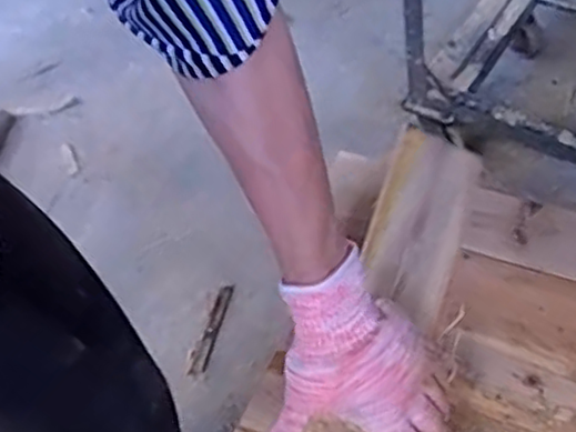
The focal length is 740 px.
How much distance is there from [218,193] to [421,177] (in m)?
0.97

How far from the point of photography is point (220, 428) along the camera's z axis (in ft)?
4.09

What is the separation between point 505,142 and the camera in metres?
1.49

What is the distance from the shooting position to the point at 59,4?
6.697 ft

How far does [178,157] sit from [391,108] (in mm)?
526

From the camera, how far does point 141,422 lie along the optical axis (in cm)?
74.8

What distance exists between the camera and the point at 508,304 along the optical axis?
66.3 centimetres

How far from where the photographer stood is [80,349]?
1.971 feet

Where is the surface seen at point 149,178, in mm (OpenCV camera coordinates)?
(-284, -73, 1658)

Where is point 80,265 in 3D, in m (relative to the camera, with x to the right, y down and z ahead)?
(-0.171, 0.045, 0.661)

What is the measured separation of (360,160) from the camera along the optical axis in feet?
2.56

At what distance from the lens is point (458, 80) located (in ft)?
4.79

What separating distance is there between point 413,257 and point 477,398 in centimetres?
13.4

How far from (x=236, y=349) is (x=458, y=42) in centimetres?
77.0

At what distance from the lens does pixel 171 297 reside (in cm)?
143.0

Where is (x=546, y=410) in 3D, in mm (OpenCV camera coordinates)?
(219, 165, 589)
